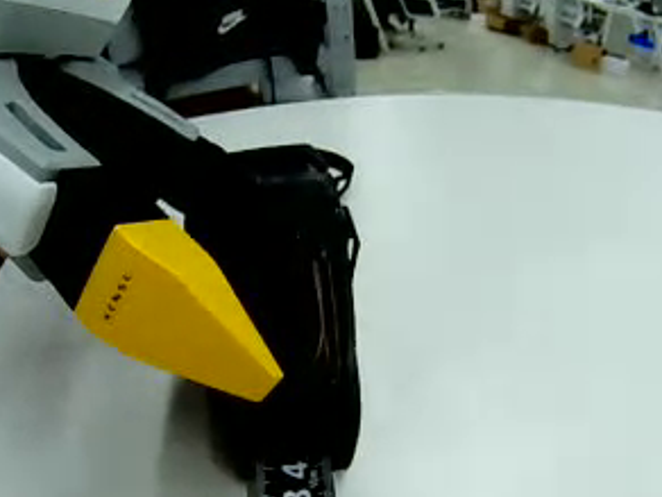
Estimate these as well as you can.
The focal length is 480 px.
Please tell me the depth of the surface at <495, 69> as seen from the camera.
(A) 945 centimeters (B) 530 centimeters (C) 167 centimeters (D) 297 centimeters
D

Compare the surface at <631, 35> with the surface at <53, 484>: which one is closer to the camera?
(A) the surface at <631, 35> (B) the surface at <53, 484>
B

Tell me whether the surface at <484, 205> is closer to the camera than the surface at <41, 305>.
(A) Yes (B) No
B

